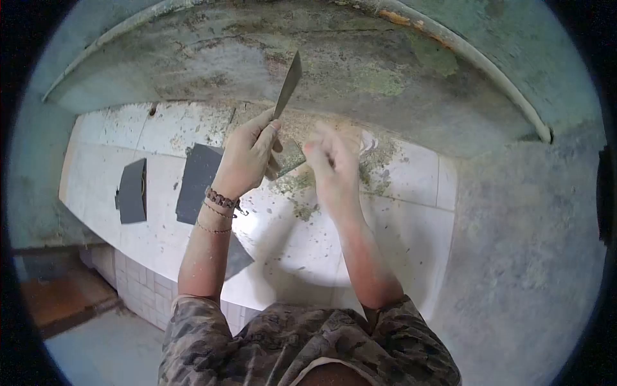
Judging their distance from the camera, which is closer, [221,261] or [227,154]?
[227,154]

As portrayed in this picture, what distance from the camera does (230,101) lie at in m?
0.54

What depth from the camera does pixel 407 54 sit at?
0.807ft

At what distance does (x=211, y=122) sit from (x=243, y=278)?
487mm

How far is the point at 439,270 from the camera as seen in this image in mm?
534

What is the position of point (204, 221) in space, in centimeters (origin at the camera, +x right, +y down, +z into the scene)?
(-13.3, 3.2, 22.2)

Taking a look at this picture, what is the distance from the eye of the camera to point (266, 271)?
0.52 metres

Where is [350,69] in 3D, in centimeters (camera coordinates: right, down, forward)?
(8.1, -25.3, 33.4)

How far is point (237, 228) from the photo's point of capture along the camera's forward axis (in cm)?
52.0

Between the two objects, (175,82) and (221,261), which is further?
(175,82)

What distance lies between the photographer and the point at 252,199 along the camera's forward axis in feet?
1.75

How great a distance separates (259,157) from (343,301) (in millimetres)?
467

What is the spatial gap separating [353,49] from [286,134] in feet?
1.06

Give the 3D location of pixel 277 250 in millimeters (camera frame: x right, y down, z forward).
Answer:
(-91, 150, 524)

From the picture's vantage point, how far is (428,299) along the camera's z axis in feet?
1.74

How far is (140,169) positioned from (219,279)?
0.55 m

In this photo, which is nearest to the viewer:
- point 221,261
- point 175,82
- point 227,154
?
point 227,154

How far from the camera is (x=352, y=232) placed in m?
0.25

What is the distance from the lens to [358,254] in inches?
10.48

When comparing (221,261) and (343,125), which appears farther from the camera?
(343,125)

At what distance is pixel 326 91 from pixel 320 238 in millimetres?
382

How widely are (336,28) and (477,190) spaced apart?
60.2cm

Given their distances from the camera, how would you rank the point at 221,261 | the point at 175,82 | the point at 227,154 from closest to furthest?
1. the point at 227,154
2. the point at 221,261
3. the point at 175,82
